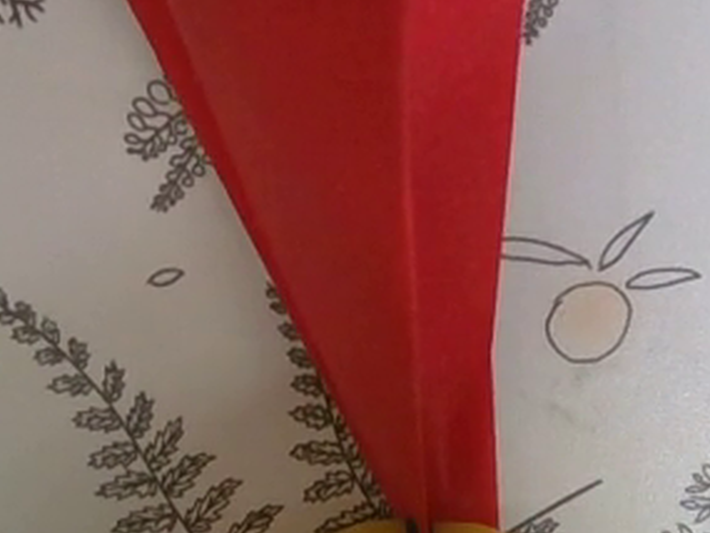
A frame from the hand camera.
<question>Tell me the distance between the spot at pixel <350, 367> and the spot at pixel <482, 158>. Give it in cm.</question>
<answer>2.4</answer>
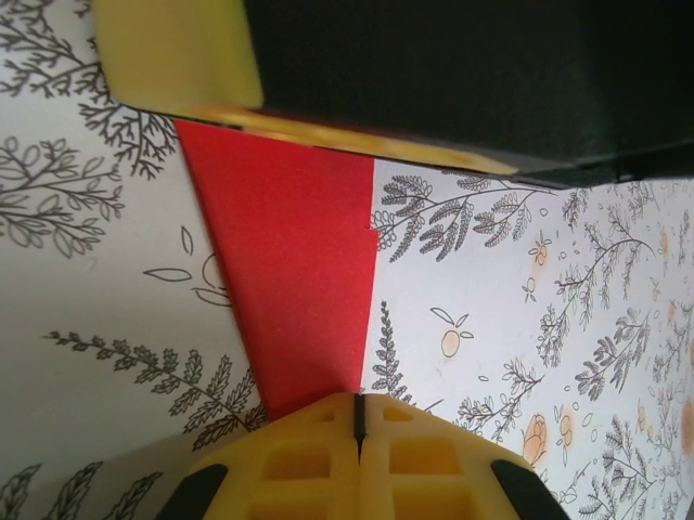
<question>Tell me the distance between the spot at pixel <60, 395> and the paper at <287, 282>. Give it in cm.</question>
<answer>4.3</answer>
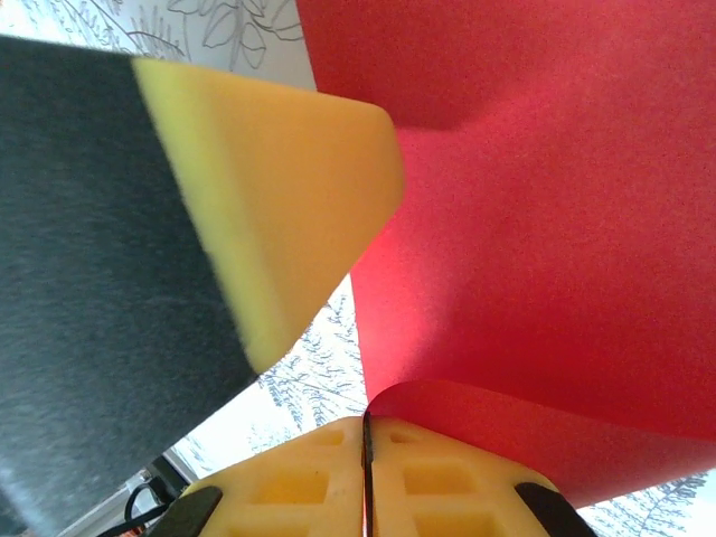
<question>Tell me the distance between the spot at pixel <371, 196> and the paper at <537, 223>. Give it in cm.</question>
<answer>3.0</answer>
